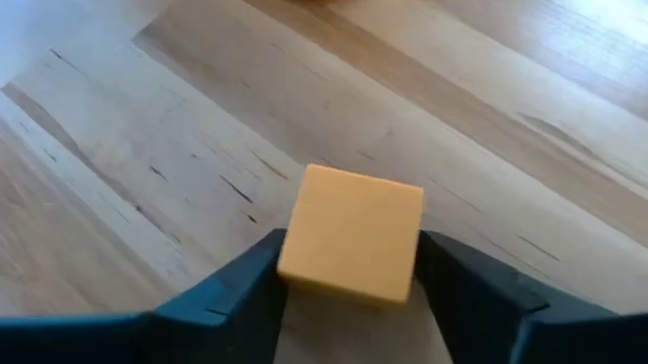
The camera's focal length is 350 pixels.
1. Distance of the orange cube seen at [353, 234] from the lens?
Estimated at 8.6 cm.
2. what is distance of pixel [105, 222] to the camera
Maybe 11.7 cm.
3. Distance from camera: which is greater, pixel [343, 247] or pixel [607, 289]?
That would be pixel [607, 289].
